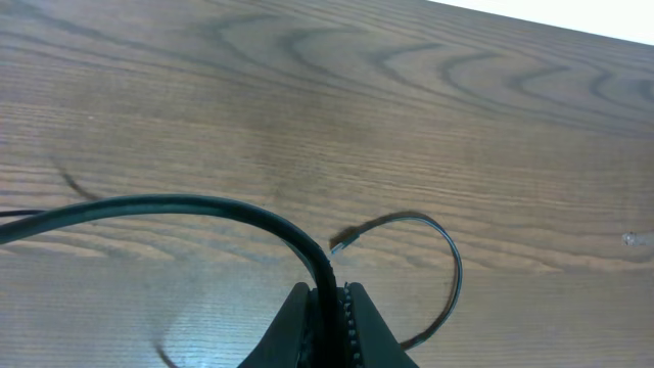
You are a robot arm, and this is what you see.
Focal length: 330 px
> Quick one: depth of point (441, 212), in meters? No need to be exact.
0.39 m from the camera.
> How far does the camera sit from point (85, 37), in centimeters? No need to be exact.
It's roughly 34 cm from the lens.
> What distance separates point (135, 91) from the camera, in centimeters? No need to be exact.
About 34 cm from the camera.
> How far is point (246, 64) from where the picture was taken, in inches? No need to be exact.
Point (246, 64) sits about 15 in away.
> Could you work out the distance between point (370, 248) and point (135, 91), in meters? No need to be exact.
Straight line: 0.30 m.
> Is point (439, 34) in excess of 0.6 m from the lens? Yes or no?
No.
